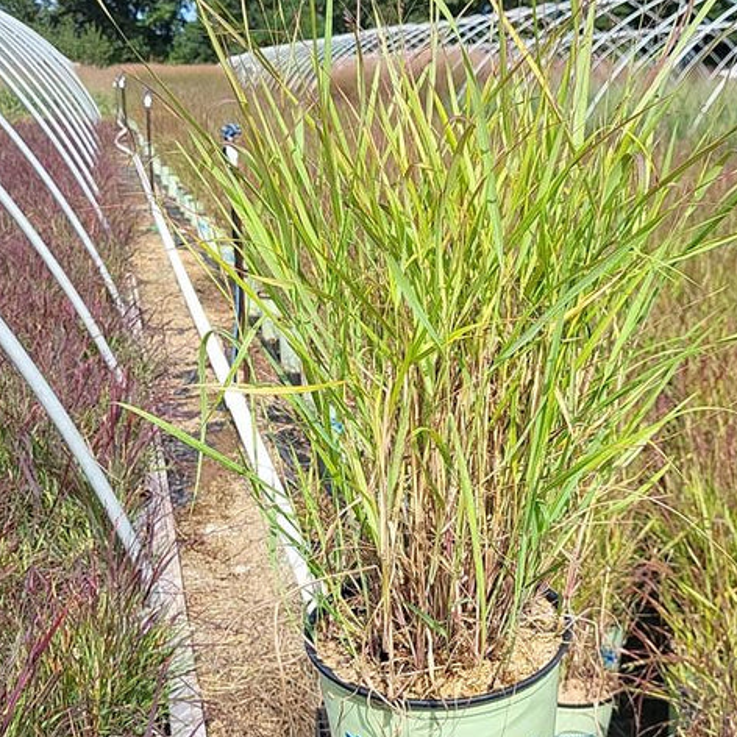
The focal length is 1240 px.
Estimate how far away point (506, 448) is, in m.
1.456
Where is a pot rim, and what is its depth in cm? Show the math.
Position in the image: (439, 703)
Edge pixels: (327, 678), (561, 659)
Apparent size = √((561 − 327)² + (678 − 659)²) = 235 px
Actual size ≈ 26.0 cm
Distance = focal length × actual size / apparent size = 1240 × 26.0 / 235 = 137.2 cm
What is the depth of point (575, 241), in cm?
138.3
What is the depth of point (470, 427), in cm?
147.4
